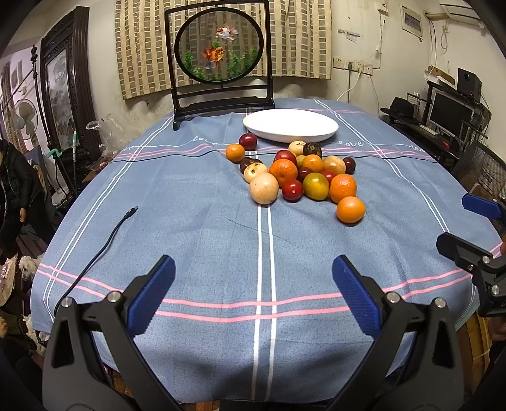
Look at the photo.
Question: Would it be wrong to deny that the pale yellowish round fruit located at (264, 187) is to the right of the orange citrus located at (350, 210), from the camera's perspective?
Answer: No.

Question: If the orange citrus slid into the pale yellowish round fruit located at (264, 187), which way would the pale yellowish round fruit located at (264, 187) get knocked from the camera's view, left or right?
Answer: Left.

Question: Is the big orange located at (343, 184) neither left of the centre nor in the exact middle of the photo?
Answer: Yes.

